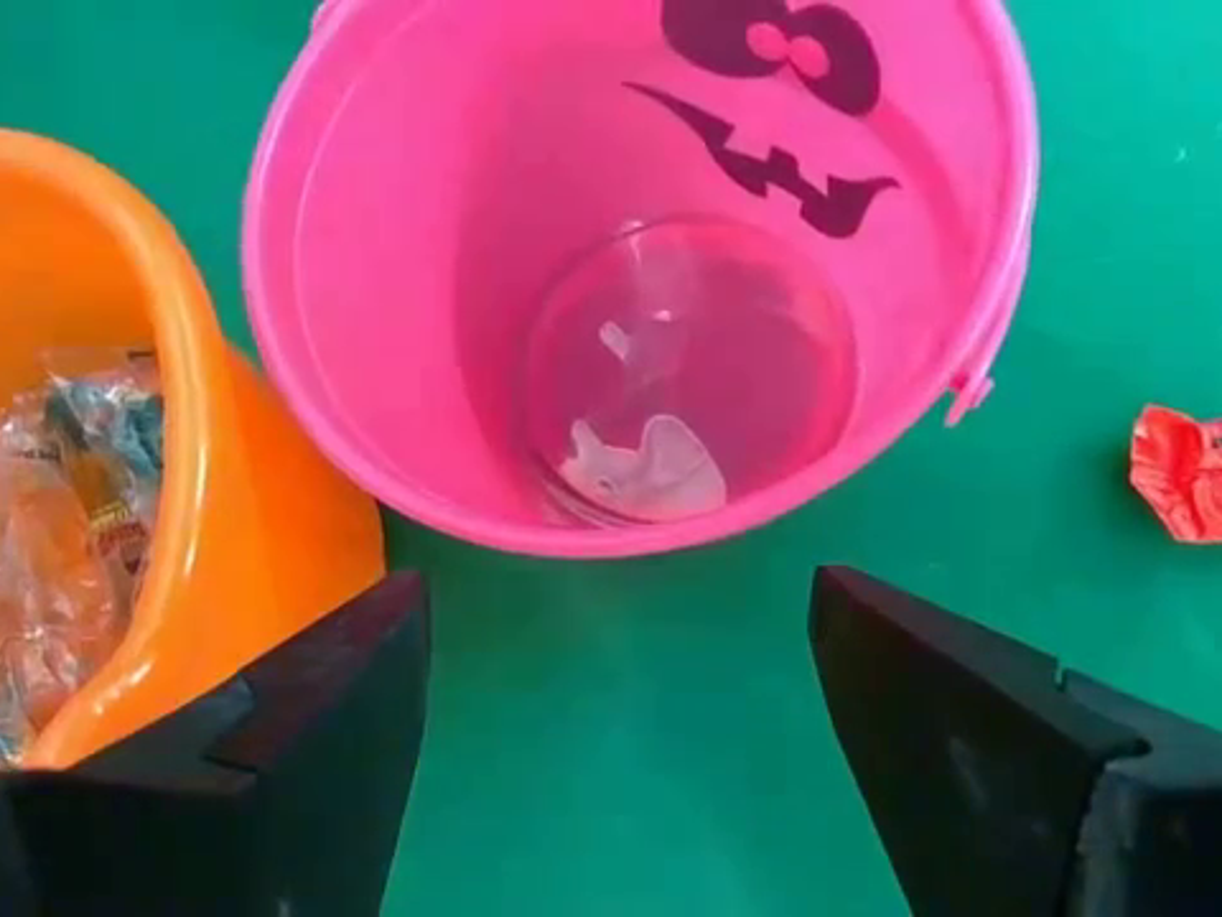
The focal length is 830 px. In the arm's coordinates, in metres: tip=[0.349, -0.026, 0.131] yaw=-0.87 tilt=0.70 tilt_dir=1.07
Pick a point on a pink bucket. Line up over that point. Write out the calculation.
Pink bucket: at (645, 255)
Where the gripper would land: (733, 654)
Gap right in the image ≈ -0.021 m
Gap up in the image ≈ 0.127 m
Image right, in the arm's axes = (cos(yaw), sin(yaw)) = (cos(-0.87), sin(-0.87)) = (0.645, -0.764)
Image up, in the arm's axes = (-sin(yaw), cos(yaw)) = (0.764, 0.645)
Move = gap right · image right + gap up · image up = -0.021 · (0.645, -0.764) + 0.127 · (0.764, 0.645) = (0.083, 0.098) m
Goal = tip + move = (0.349, -0.026) + (0.083, 0.098) = (0.432, 0.072) m
Length of the move = √(0.083² + 0.098²) = 0.128 m
Lined up before the move (within 0.02 m)? 0.128 ≥ 0.02, so no
